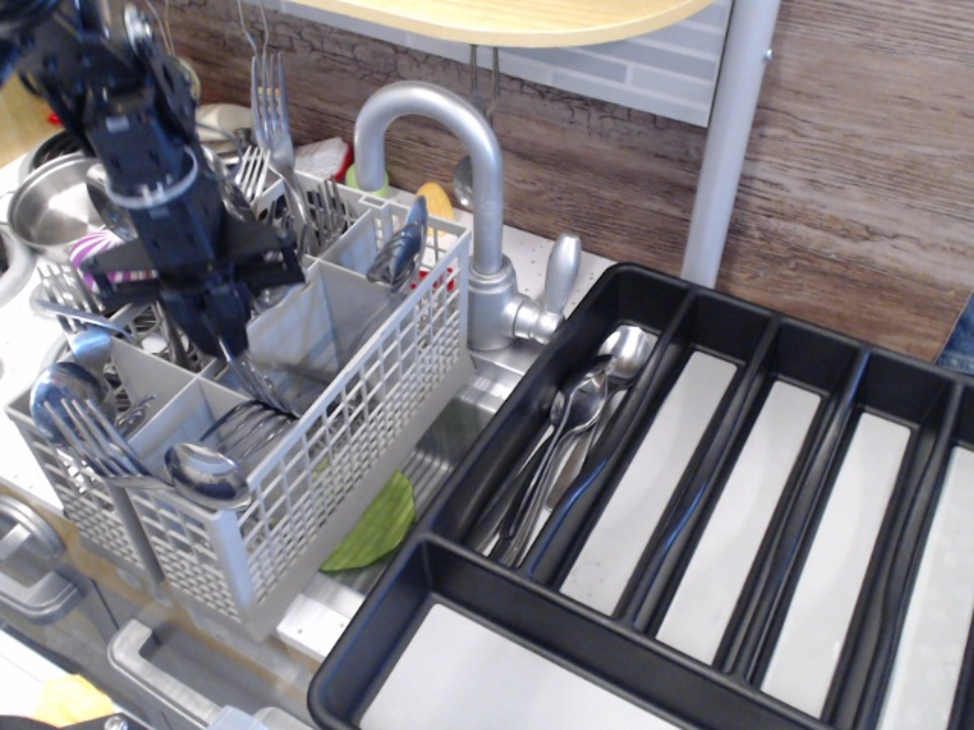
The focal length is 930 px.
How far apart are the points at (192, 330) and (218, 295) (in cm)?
3.0
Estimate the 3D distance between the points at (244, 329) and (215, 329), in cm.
3.1
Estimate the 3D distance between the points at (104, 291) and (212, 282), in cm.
5.3
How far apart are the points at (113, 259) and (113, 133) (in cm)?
8.1
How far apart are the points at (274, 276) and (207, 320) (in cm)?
5.2
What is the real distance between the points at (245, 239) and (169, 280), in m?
0.043
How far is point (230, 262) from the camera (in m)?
0.444
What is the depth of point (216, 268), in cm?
44.2
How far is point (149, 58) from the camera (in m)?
0.352
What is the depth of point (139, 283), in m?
0.451
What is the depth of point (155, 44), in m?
0.363
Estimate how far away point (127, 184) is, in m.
0.393
